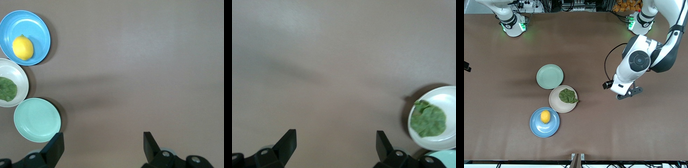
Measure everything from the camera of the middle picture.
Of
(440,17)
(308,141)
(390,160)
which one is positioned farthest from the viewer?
(308,141)

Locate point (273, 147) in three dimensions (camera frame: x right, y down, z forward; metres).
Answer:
(-0.062, 0.053, 0.115)

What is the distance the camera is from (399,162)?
0.308 ft

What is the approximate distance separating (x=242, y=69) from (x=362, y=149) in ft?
1.43

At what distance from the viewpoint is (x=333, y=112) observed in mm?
409

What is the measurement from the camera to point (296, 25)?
353 mm

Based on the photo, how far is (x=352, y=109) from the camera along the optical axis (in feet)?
1.33

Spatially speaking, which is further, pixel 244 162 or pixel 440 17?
pixel 440 17

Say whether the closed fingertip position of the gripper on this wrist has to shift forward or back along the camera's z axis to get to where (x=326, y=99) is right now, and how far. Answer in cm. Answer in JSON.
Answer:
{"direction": "forward", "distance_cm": 23.6}

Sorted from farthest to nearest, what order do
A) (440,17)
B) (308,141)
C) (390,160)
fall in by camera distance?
(308,141) → (440,17) → (390,160)

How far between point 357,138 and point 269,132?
28.2 centimetres

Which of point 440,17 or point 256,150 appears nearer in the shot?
point 440,17

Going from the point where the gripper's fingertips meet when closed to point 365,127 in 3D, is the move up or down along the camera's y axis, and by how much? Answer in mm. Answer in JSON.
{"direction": "down", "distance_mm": 66}

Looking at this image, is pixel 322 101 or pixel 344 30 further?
pixel 322 101

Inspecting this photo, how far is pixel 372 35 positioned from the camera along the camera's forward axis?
35.4 centimetres

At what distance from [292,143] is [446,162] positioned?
50.1 centimetres

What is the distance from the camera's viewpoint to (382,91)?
1.277 feet

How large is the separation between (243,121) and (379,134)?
1.517 feet

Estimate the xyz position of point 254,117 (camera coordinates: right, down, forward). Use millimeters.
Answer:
(-283, 100, 421)

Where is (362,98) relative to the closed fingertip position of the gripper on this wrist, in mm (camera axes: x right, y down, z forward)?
(61, -23, 232)

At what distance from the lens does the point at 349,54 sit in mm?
367

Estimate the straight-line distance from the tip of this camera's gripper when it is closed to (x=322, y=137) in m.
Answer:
0.29

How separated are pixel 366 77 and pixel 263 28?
30.6 centimetres

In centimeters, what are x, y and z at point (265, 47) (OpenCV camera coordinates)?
(-21.8, -10.4, 36.9)

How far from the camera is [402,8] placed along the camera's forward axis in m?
0.34

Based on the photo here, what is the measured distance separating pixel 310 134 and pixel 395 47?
0.36 meters

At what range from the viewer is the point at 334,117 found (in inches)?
16.24
